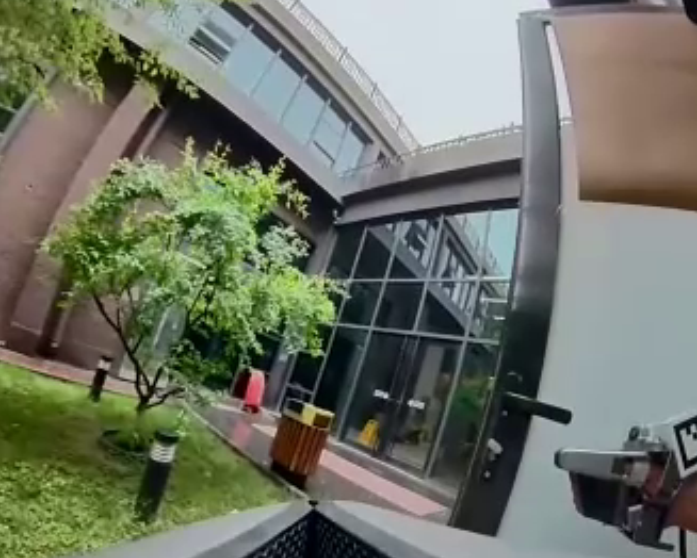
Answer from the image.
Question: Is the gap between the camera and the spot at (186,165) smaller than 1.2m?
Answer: No

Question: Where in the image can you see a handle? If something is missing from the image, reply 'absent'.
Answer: (538,409)

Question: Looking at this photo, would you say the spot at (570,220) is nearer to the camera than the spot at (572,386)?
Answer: No

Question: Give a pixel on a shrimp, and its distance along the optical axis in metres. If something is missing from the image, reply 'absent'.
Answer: absent

